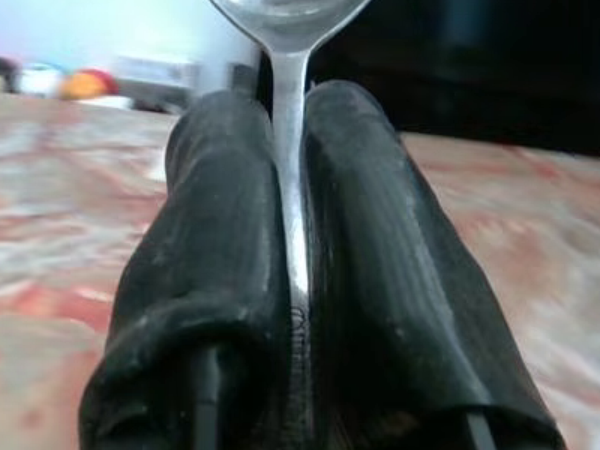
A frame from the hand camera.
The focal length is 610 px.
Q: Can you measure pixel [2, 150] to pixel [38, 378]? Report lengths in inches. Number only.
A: 15.1
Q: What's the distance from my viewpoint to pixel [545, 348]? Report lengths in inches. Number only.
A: 16.3
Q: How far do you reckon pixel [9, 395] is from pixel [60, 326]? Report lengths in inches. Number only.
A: 2.6
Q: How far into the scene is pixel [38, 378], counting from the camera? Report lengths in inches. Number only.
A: 12.8
